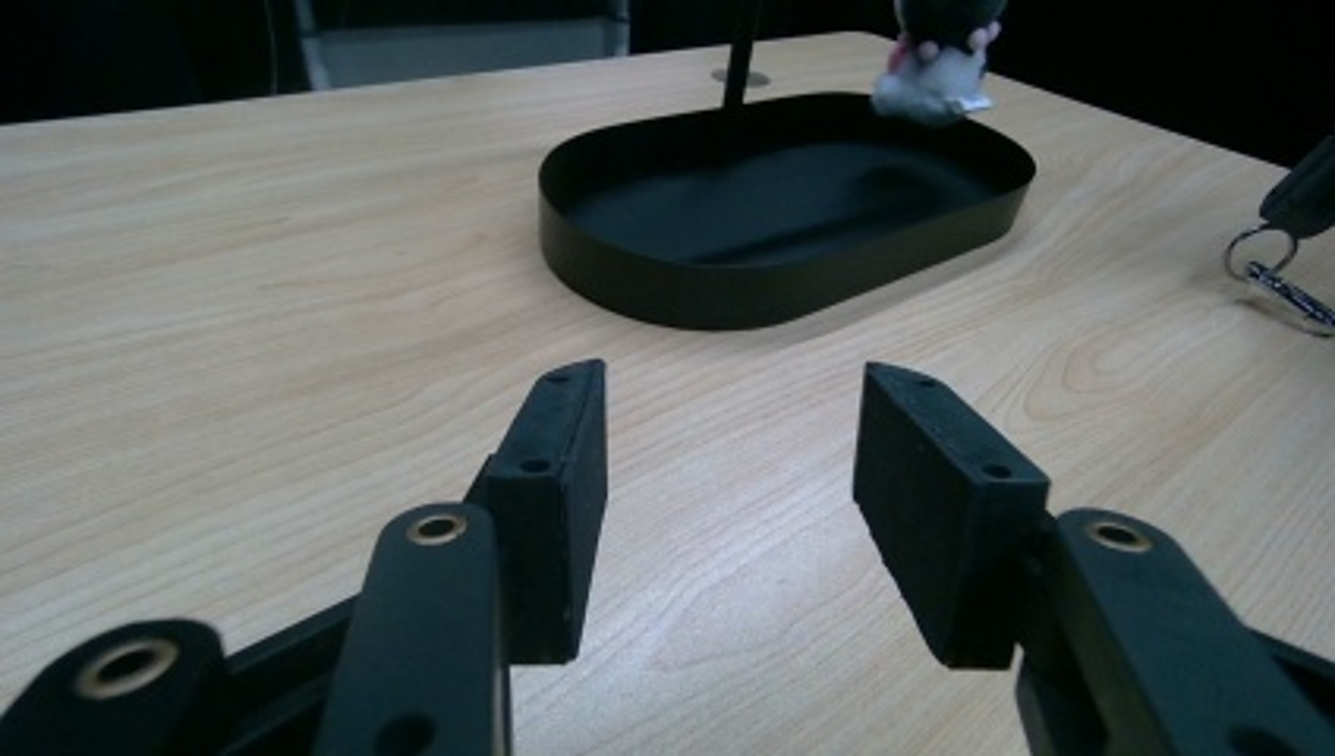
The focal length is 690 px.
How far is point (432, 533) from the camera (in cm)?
7.1
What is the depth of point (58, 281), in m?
0.277
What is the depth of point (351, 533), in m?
0.195
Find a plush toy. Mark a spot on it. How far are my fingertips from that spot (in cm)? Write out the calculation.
Where the fingertips would meet: pixel (726, 424), depth ≈ 11.4 cm
Plush toy: pixel (930, 86), depth ≈ 39.2 cm
Ahead = object depth − fingertip depth = 39.2 − 11.4 = 27.8 cm
Right of the fingertips ≈ 14.2 cm
Down from the fingertips ≈ -17.6 cm
Distance = √(ahead² + right² + down²) = √(27.8² + 14.2² + (-17.6)²) = 35.8 cm
